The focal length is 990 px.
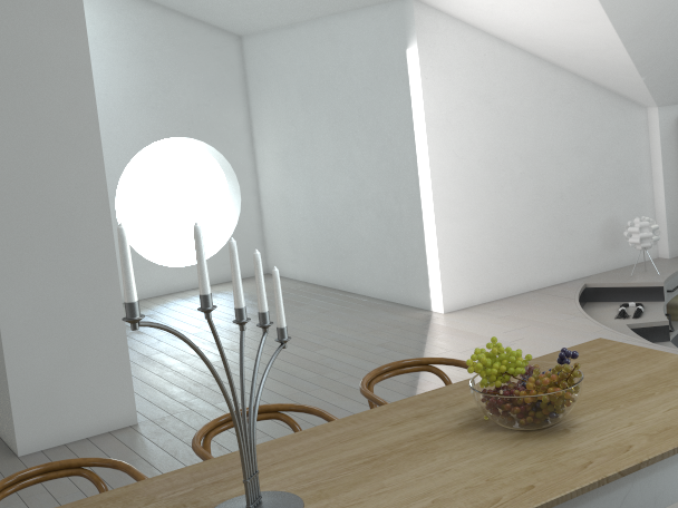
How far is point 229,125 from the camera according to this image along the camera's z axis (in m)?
10.7

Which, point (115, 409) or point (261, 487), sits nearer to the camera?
point (261, 487)

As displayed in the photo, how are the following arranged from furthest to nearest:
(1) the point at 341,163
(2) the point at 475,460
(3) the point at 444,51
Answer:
(1) the point at 341,163 > (3) the point at 444,51 > (2) the point at 475,460

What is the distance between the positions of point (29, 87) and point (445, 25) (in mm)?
3549

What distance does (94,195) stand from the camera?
6063 millimetres

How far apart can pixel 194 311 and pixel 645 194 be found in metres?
4.44

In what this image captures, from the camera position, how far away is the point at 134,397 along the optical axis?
20.7 feet

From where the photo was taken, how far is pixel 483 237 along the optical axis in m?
8.38

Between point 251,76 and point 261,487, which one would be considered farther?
point 251,76

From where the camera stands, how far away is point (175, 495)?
2.96 metres

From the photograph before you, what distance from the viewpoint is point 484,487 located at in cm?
271

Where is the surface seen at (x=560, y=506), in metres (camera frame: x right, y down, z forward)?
(0.59, 0.67, 2.65)

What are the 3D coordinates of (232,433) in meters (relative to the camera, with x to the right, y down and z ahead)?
(-0.61, 1.04, 5.91)

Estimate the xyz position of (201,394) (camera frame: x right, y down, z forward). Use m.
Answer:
(-0.91, 0.93, 6.77)

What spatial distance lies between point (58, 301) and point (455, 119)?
3628 millimetres

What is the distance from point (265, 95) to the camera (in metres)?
10.4

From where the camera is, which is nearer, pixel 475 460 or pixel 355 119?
pixel 475 460

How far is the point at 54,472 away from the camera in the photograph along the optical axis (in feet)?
11.8

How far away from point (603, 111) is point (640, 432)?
21.2ft

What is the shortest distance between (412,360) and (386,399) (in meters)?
1.92

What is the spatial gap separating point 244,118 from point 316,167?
4.88 feet

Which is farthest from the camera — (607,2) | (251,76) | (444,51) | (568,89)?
(251,76)

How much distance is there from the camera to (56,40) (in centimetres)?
587
